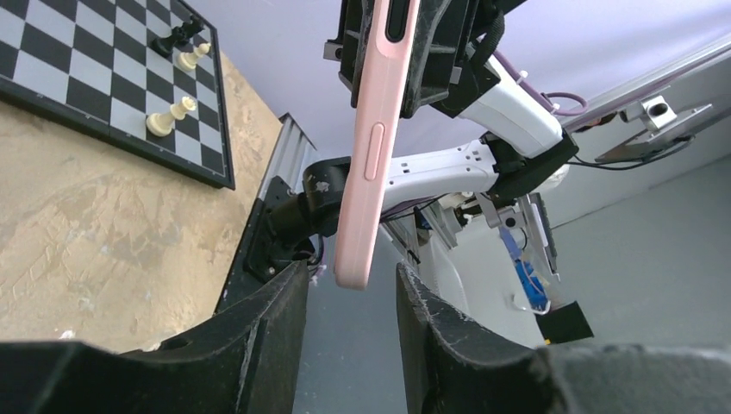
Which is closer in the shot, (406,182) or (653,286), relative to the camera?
(406,182)

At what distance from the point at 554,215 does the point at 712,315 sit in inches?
43.83

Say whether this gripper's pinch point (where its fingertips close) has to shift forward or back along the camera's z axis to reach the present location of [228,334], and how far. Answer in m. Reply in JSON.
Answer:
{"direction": "back", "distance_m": 0.069}

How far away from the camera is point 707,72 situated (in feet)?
2.238

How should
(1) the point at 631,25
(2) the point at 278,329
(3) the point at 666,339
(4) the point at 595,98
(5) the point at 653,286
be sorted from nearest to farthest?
(2) the point at 278,329 → (1) the point at 631,25 → (4) the point at 595,98 → (3) the point at 666,339 → (5) the point at 653,286

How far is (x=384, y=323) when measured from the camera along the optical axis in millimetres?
732

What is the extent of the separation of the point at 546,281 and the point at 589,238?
489mm

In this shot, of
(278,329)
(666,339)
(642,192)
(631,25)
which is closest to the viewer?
(278,329)

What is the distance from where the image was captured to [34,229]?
0.278m

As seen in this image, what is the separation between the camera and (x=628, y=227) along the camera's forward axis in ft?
8.758

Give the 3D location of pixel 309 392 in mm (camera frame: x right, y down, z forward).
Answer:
(-76, 226, 458)

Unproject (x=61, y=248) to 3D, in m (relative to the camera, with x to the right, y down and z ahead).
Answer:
(-0.244, 0.030, 0.288)

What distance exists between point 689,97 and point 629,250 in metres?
2.250

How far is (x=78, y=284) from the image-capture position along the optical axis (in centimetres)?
28.9

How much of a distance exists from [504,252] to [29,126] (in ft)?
9.325

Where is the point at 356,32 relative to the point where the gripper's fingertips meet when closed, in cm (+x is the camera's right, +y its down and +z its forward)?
(0.0, -11.6, 4.2)

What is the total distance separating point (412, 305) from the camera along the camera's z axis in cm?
9.9

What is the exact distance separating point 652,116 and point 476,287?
2.169 m

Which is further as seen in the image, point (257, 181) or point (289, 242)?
point (257, 181)

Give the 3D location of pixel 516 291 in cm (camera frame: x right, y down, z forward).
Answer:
(100.6, 55.9, 255.3)

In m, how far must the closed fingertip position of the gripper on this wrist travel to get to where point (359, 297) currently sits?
0.550

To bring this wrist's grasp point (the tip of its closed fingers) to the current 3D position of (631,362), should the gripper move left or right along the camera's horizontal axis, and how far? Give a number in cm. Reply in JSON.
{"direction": "right", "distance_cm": 3.2}

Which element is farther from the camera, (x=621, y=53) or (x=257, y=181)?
(x=621, y=53)

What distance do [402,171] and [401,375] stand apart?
0.415m

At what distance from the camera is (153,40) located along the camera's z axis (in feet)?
1.505

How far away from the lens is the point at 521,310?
2451 millimetres

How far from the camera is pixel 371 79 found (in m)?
0.103
